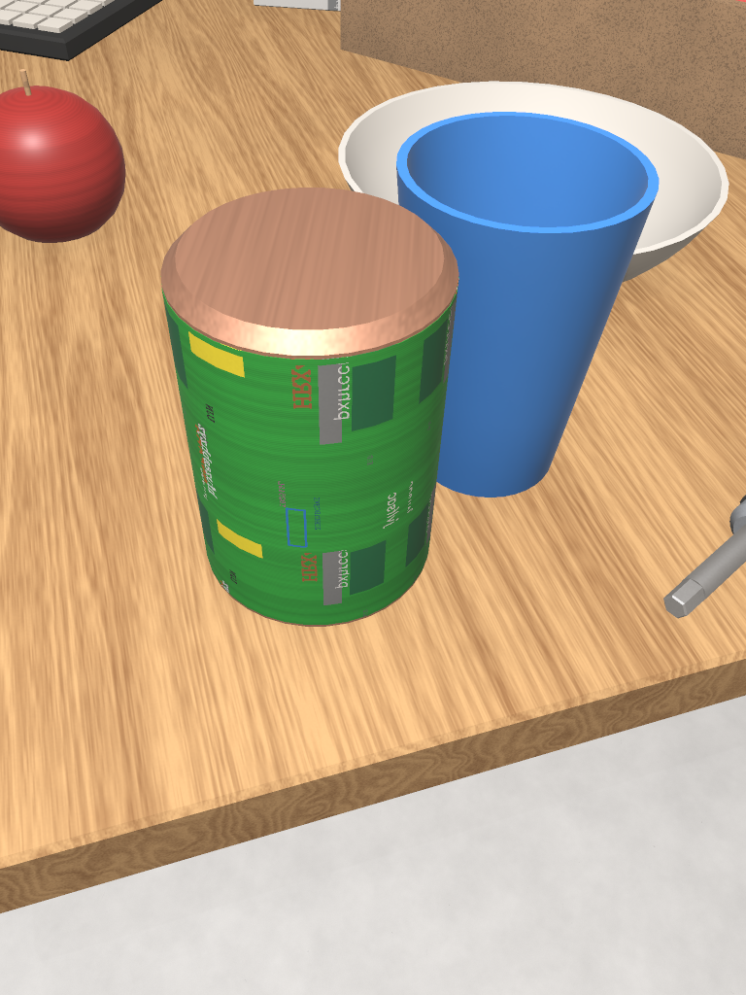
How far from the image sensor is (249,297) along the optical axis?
0.667ft

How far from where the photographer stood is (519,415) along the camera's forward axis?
281mm

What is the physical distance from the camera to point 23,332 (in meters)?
0.375

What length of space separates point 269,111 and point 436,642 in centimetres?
39.3

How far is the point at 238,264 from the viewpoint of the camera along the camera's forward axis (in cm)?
21.3

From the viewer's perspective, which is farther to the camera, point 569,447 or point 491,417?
point 569,447

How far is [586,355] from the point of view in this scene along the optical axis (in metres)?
0.274

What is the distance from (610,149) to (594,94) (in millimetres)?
210

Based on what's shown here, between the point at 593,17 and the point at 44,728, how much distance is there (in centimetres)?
47.9

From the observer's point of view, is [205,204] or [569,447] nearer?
[569,447]

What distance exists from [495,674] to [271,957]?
31.43 inches

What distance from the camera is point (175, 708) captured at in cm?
25.3

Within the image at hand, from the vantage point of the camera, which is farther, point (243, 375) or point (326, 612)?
point (326, 612)

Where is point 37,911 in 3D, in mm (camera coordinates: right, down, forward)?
(-360, 444, 948)

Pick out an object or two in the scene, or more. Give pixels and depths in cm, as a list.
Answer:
- can (313, 394): 20.3 cm

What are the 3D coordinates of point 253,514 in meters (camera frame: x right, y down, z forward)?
(-0.032, 0.005, 0.237)

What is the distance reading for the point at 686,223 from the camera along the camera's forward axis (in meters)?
0.396

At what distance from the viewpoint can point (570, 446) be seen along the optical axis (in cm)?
33.4
